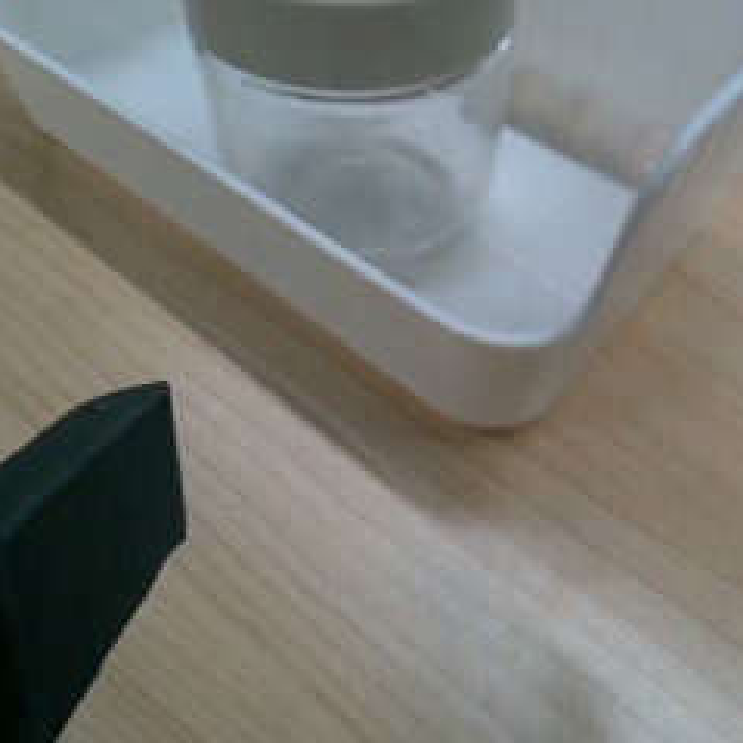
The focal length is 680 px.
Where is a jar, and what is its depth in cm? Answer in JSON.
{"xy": [357, 85], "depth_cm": 14.0}
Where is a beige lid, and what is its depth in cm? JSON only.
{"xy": [320, 44], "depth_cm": 13.3}
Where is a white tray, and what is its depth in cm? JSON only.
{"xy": [651, 75], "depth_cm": 21.7}
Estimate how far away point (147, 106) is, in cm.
25.2
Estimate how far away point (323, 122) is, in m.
0.15
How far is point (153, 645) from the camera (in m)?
0.15
